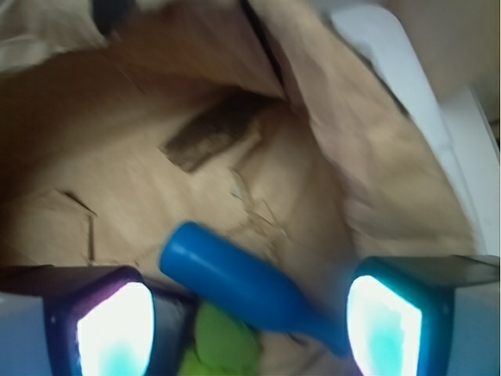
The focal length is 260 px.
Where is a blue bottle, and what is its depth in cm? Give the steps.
Location: (211, 266)
Edges: (243, 320), (274, 268)
Size in pixels = √((274 − 243)² + (320 − 268)²) = 61 px
True size ≈ 3.1 cm
Distance from the camera = focal length × true size ÷ size in pixels = 260 × 3.1 ÷ 61 = 13.2 cm
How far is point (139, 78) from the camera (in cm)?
14.7
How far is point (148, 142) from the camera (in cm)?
16.1
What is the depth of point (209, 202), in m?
0.161
